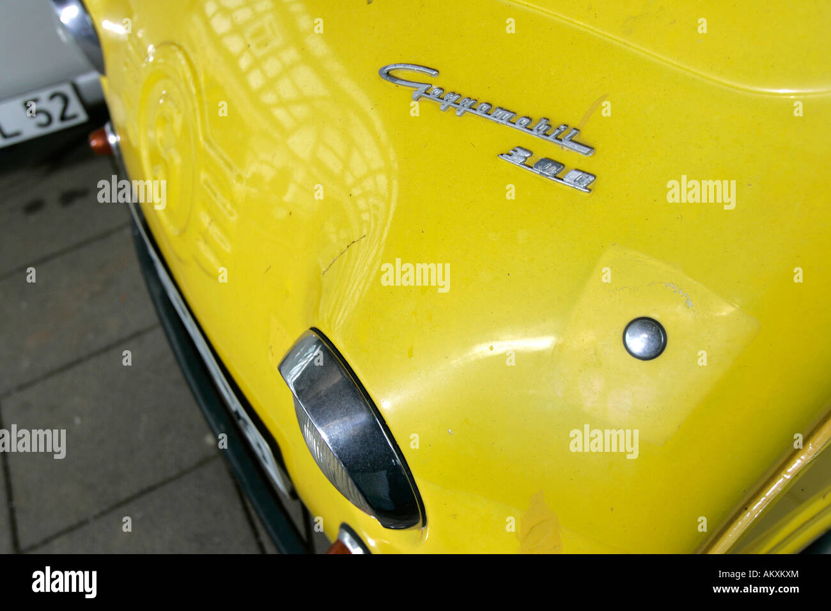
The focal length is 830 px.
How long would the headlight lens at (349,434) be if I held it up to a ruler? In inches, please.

6.8 inches.

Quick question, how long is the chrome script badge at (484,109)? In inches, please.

7.5 inches.

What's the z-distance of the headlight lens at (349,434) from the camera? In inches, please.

26.2 inches.

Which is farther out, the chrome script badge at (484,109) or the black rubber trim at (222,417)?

The black rubber trim.

